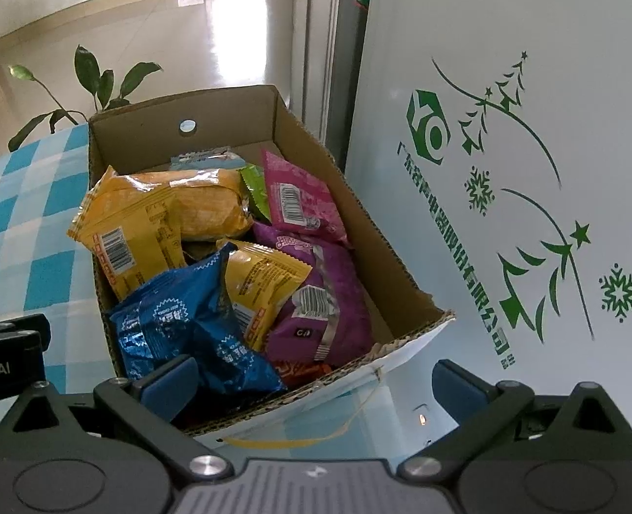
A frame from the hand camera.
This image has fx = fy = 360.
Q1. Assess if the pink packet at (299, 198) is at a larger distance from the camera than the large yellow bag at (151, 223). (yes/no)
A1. yes

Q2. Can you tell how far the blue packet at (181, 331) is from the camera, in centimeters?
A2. The blue packet at (181, 331) sits about 16.1 centimeters away.

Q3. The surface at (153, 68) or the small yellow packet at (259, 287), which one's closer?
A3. Pretty sure it's the small yellow packet at (259, 287).

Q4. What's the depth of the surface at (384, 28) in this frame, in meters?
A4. Close to 0.305 meters.

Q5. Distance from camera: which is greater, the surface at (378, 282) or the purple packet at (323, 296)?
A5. The surface at (378, 282).

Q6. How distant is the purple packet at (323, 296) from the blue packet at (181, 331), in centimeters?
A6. Roughly 9.5 centimeters.

